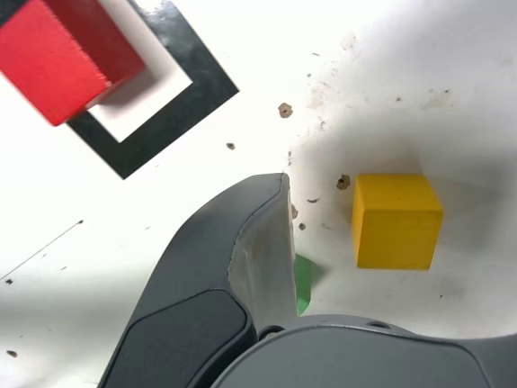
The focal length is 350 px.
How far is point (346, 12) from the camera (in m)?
0.167
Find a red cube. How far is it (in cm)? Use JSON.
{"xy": [63, 51], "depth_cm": 14.8}
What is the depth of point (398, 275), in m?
0.250
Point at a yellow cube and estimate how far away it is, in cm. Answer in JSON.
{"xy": [396, 221], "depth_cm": 17.5}
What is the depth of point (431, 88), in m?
0.182
